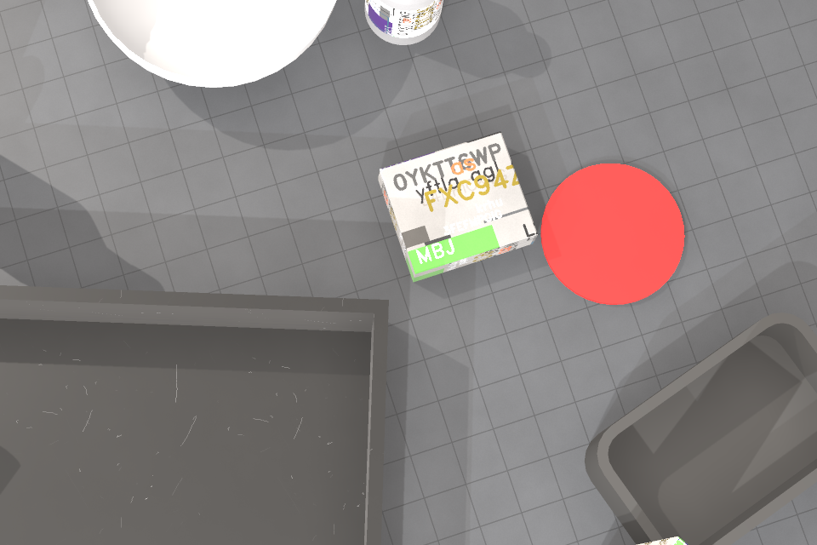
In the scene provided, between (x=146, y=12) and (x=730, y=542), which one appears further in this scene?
(x=146, y=12)

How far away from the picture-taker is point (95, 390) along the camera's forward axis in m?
1.079

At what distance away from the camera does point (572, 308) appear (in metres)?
1.107

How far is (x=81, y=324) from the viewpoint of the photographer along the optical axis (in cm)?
108.7

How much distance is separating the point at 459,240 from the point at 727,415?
0.694 ft

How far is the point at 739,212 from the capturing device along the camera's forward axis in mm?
1126

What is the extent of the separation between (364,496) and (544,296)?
0.587ft

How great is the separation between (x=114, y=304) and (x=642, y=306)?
34.9cm

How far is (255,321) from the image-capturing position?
3.501 feet

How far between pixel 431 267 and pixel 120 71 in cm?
25.3

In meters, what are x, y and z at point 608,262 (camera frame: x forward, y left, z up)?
(1.110, -0.134, 0.007)

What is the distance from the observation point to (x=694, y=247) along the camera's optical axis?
1.120 meters

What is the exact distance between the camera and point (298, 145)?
1.121 meters

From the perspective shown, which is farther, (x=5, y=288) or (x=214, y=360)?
(x=214, y=360)

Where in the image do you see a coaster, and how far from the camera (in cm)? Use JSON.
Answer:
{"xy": [612, 233], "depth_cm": 111.5}

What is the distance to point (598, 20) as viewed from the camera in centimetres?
114.8

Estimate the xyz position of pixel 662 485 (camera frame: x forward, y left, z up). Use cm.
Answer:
(108.4, -16.6, -13.9)
